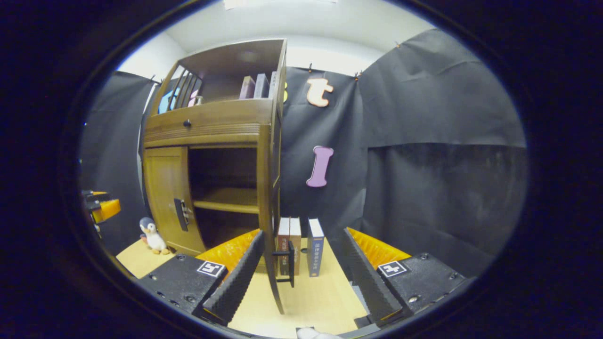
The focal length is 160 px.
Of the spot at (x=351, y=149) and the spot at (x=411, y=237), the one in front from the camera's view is the spot at (x=411, y=237).
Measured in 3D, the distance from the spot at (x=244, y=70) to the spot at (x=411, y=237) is 134.6 centimetres.
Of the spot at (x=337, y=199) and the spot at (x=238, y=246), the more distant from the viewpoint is the spot at (x=337, y=199).
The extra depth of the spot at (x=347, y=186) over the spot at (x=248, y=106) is 61.7 centimetres.
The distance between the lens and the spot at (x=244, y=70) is 62.2 centimetres.
